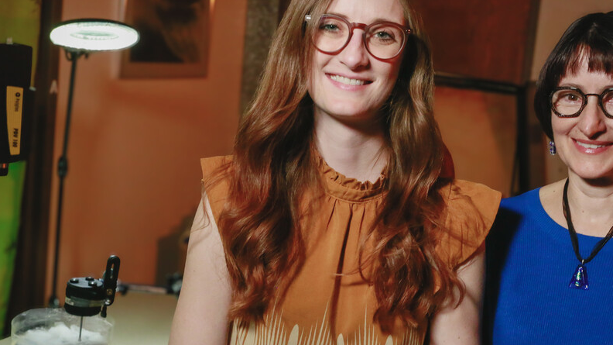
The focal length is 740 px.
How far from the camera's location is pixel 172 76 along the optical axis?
3654 millimetres

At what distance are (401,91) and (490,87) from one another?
2081 millimetres

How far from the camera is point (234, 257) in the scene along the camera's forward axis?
130 cm

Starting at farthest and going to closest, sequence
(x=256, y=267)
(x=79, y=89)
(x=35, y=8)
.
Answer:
(x=79, y=89)
(x=35, y=8)
(x=256, y=267)

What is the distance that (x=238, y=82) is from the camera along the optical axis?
15.1 ft

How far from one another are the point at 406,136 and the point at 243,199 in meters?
0.33

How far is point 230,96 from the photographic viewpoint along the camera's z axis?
4504mm

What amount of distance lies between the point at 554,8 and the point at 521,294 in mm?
3618

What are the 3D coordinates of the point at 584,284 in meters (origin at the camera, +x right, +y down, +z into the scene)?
(0.52, 0.21, 1.36)

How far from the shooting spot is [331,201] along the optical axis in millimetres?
1369

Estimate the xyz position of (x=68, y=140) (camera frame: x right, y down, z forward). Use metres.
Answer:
(-0.81, -0.11, 2.59)

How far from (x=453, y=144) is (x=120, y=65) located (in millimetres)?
1477

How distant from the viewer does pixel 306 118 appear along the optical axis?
1423mm

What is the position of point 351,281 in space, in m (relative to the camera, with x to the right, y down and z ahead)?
(0.08, 0.20, 1.33)

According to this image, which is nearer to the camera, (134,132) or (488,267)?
(488,267)

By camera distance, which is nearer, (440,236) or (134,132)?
(440,236)

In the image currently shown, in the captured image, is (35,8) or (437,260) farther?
(35,8)

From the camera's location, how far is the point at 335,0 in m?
1.28

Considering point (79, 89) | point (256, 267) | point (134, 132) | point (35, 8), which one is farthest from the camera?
point (134, 132)

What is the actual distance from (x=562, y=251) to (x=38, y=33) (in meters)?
1.60

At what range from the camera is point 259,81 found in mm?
1449

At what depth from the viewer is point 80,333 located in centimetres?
163

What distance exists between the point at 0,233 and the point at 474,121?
2.05m
